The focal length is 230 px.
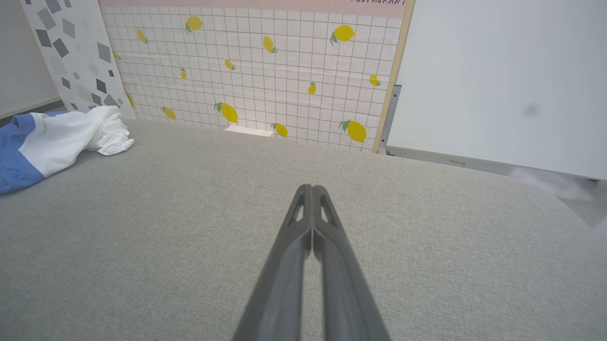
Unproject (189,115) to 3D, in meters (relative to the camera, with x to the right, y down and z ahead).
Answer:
(-0.558, -0.264, 1.141)

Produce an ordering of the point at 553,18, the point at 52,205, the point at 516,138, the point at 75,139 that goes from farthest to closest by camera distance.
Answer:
the point at 516,138, the point at 553,18, the point at 75,139, the point at 52,205

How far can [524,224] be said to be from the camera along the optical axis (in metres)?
0.340

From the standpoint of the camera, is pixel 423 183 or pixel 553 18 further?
pixel 553 18

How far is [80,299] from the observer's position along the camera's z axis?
22.6 cm

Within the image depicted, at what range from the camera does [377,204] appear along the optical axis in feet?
1.149

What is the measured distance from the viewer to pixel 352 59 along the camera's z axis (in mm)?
850

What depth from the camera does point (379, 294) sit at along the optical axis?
0.770ft

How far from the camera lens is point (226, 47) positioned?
93.1cm

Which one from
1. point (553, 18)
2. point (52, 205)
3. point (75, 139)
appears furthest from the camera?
point (553, 18)

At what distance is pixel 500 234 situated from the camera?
0.318 m

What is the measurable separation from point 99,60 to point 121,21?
258 millimetres

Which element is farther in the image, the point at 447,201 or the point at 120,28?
the point at 120,28

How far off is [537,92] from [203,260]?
1243mm

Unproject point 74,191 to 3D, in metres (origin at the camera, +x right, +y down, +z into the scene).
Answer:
(-0.348, 0.033, 0.342)

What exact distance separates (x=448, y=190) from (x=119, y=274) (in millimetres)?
477

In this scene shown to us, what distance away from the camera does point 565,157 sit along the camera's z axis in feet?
3.182

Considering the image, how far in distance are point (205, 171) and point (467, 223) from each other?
410 mm

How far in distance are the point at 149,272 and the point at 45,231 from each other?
6.69 inches

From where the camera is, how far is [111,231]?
0.287 m

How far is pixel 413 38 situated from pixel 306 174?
0.797 m

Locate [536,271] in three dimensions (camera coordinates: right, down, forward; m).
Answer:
(0.282, 0.123, 0.272)

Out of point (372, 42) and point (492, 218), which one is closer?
point (492, 218)
